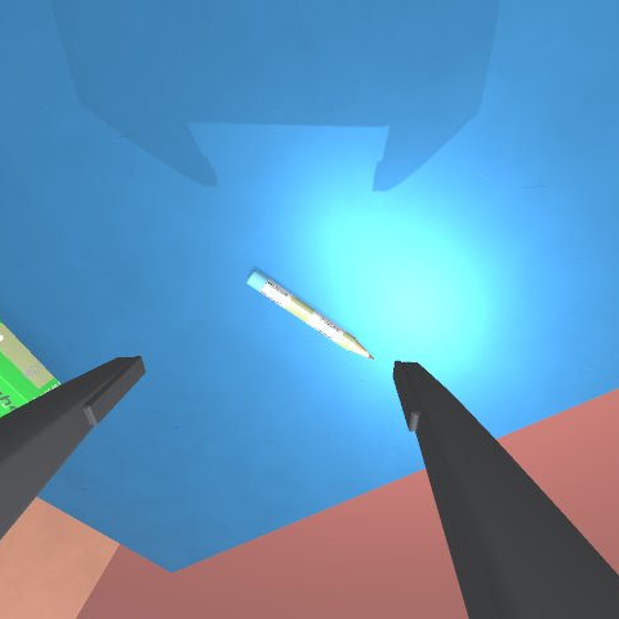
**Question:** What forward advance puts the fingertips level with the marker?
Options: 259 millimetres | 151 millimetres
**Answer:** 151 millimetres

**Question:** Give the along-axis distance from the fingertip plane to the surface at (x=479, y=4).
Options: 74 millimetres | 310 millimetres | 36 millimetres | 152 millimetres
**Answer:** 152 millimetres

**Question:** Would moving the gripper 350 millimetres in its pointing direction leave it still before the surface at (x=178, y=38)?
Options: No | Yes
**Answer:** No

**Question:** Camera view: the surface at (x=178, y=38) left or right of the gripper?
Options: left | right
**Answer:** left

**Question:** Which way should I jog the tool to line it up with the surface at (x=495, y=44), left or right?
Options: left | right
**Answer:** right

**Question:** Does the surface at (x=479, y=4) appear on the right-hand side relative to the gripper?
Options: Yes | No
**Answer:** Yes

